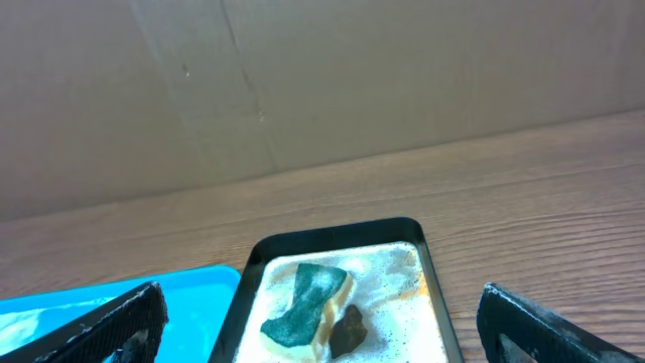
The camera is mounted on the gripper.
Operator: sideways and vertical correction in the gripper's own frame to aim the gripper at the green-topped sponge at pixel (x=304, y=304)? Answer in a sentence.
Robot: It's 0.5 in left and 5.8 in down.
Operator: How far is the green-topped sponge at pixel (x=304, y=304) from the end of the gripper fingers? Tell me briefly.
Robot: Approximately 8.1 in.
